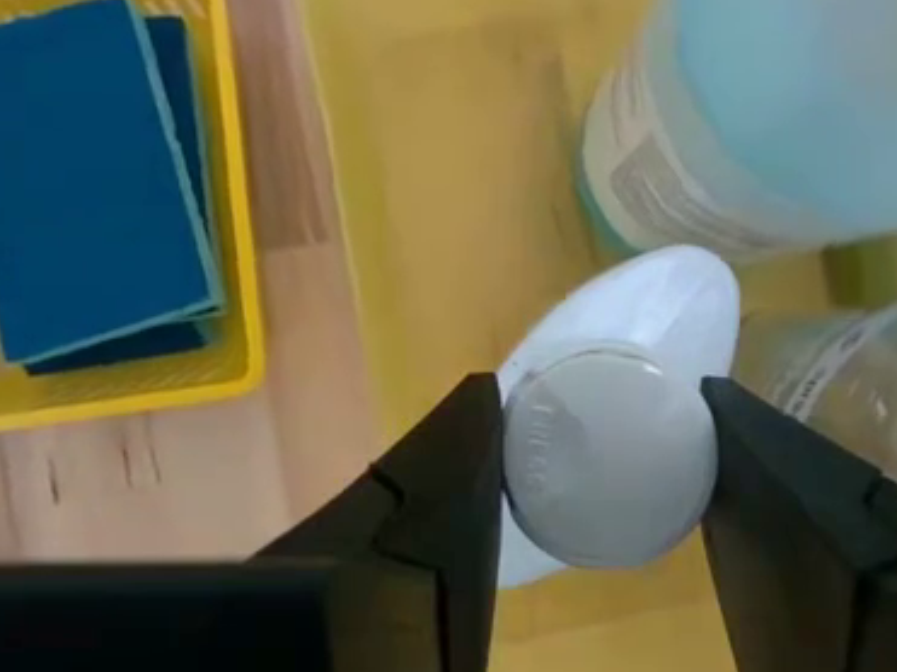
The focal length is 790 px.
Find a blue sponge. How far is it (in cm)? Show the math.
Pixel: (68, 153)
Edges: (31, 18), (116, 338)
Apparent size = sqrt((116 - 31)^2 + (338 - 18)^2) = 331 px
Real size ≈ 10.6 cm
Depth = focal length * real size / apparent size = 790 * 10.6 / 331 = 25.3 cm
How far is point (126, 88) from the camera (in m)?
0.250
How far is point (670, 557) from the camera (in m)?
0.301
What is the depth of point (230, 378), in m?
0.240
